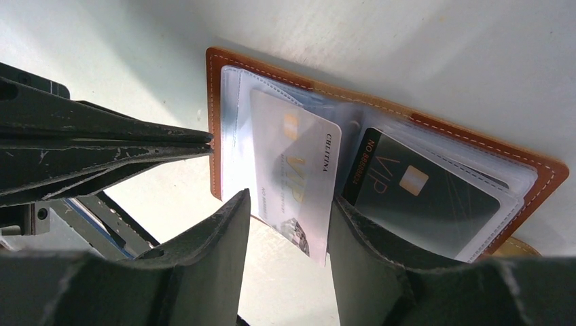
How far is the small reddish-brown stitched-leather card holder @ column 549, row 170 from me, looking through this camera? Use a full sentence.
Answer: In this image, the depth of the small reddish-brown stitched-leather card holder is roughly 10.8 centimetres.
What's the along-axis gap between the gripper tips and the pale silver-blue VIP card @ column 297, row 137? Use a full sentence.
Answer: The forward offset of the pale silver-blue VIP card @ column 297, row 137 from the gripper's fingertips along the approach axis is 1.0 centimetres.
What lateral offset separates the small reddish-brown stitched-leather card holder from the gripper's fingertips? Use a full sentence.
Answer: Seen from the wrist camera, the small reddish-brown stitched-leather card holder is offset from the fingertips by 9.8 centimetres to the right.
For alignment with the black VIP card @ column 403, row 190, would you move the gripper left or right? Use a full sentence.
Answer: Compared with the jaws, the black VIP card @ column 403, row 190 is off to the right.
